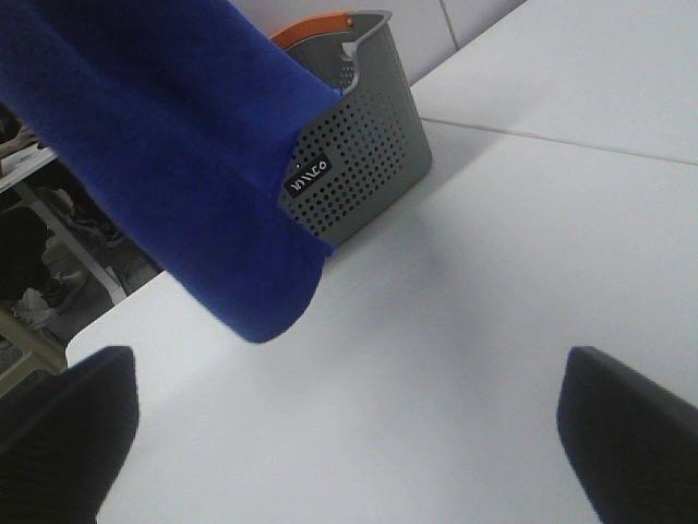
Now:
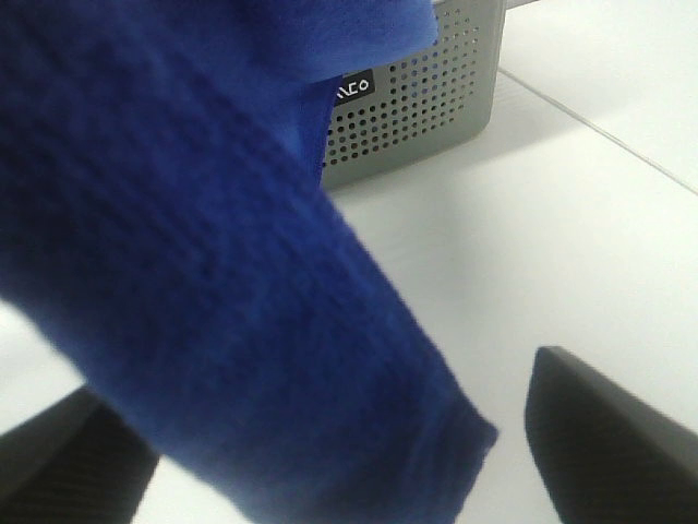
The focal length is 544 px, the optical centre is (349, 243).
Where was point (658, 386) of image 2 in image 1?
[603, 288]
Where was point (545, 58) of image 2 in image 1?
[463, 99]
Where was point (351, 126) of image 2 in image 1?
[326, 197]
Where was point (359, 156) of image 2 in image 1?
[341, 218]
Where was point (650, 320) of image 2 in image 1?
[586, 246]
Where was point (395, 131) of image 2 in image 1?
[360, 190]
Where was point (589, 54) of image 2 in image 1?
[495, 83]
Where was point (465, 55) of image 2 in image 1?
[388, 118]
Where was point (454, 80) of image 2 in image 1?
[388, 138]
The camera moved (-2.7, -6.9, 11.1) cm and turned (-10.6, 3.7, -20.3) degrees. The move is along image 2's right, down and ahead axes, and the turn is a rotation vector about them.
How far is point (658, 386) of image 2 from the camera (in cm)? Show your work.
Same point in image 1: (603, 288)
Lens distortion: small
With the camera's turn undone = (603, 288) rotated by (10.6, -3.7, 20.3) degrees = (547, 266)
Parallax in y = 266 - 386 = -120 px
Pixels from centre = 266 - 243 = 23 px
Depth = (focal length * move down - pixels from centre * move ahead) / parallax = (544 * (-6.9) - 23 * 11.1) / (-120) = (-3753.6 - 255.3) / (-120) = -4008.9 / (-120) = 33.4 cm
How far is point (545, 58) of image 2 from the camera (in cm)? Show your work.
Same point in image 1: (463, 99)
Lens distortion: small
With the camera's turn undone = (463, 99) rotated by (10.6, -3.7, 20.3) degrees = (496, 36)
Parallax in x = 496 - 545 = -49 px
Pixels from centre = 496 - 349 = 147 px
Depth = (focal length * move right - pixels from centre * move ahead) / parallax = (544 * (-2.7) - 147 * 11.1) / (-49) = (-1468.8 - 1631.7) / (-49) = -3100.5 / (-49) = 63.3 cm
